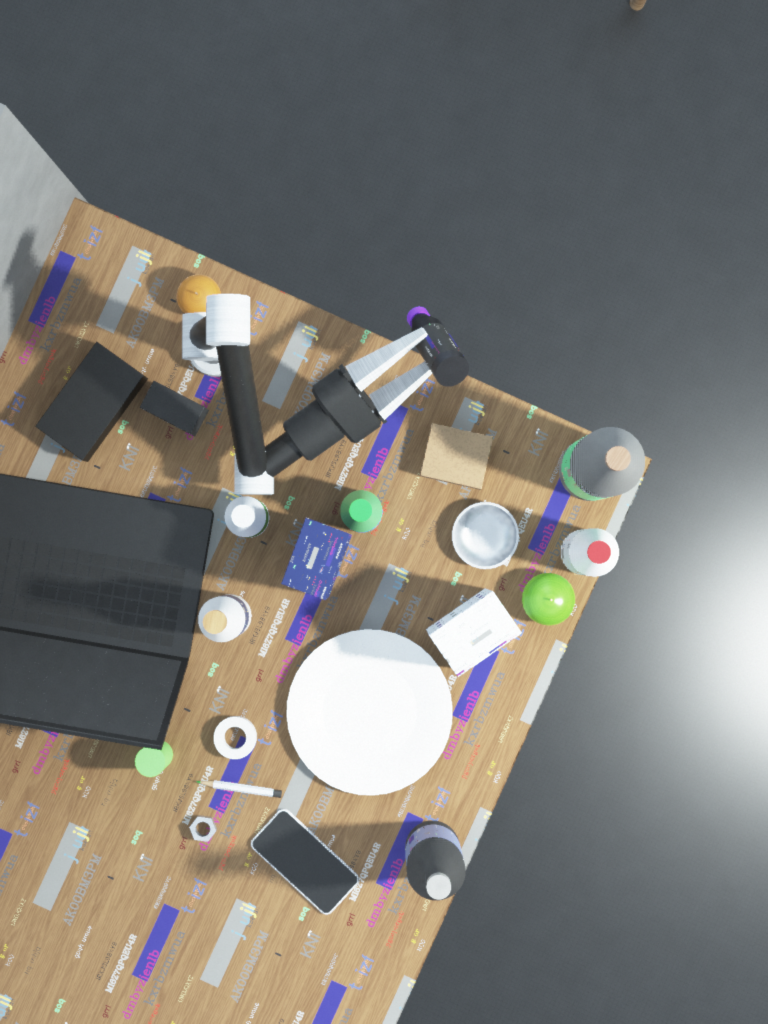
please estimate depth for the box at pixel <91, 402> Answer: Around 2.53 m.
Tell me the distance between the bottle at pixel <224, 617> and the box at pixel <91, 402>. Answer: That's roughly 0.39 m.
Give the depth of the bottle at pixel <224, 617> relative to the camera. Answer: About 2.34 m.
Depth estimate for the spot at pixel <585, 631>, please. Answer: Somewhere near 3.46 m.
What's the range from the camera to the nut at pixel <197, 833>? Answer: Roughly 2.55 m from the viewpoint.
